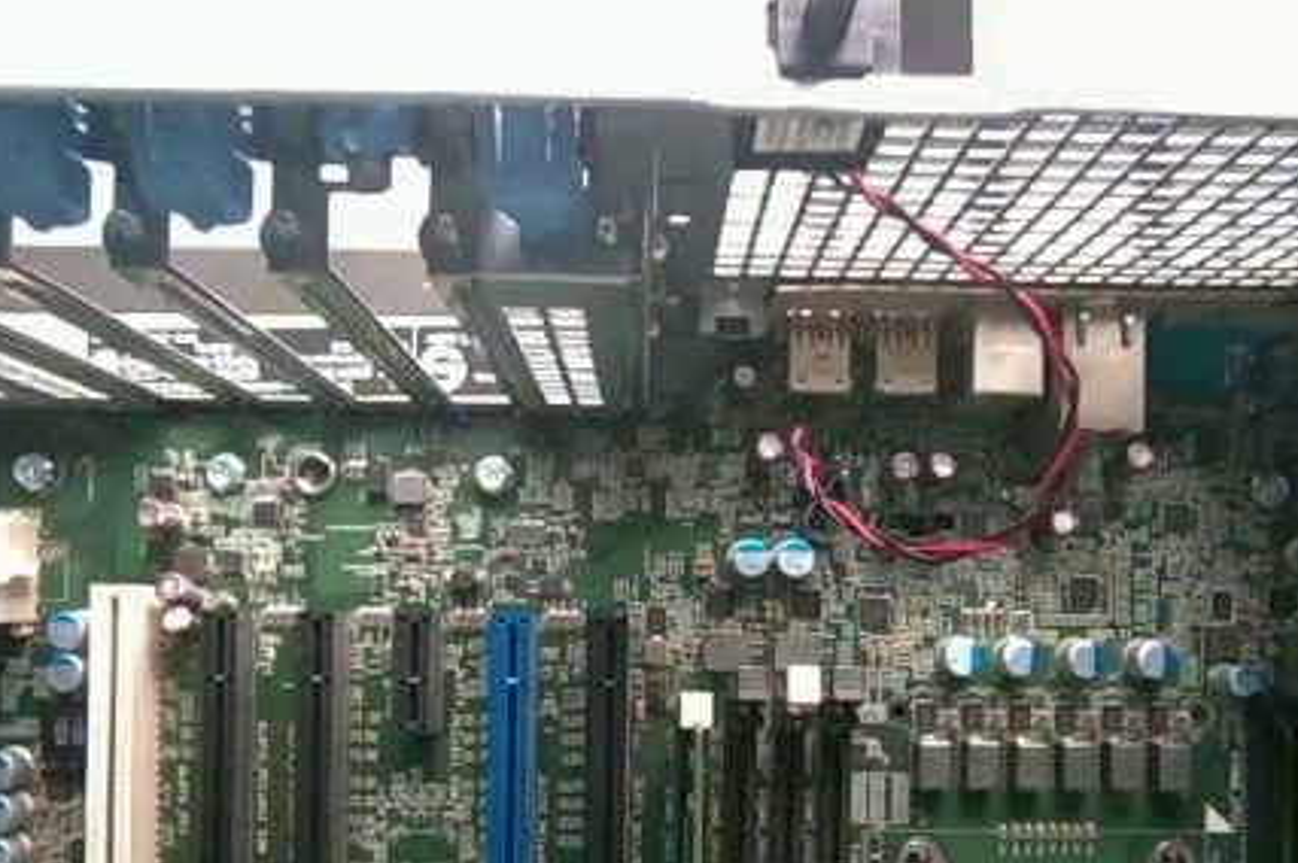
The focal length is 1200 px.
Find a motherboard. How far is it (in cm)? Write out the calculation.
Pixel: (439, 764)
Opposite edges: (3, 845), (1280, 768)
Size in pixels = sqrt((1280 - 3)^2 + (845 - 768)^2) = 1279 px
Physical size: about 27.7 cm
Distance from the camera = focal length * physical size / size in pixels = 1200 * 27.7 / 1279 = 26.0 cm
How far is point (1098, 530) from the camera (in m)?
0.264
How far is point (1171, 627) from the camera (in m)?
0.264
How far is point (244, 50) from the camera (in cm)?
11.2
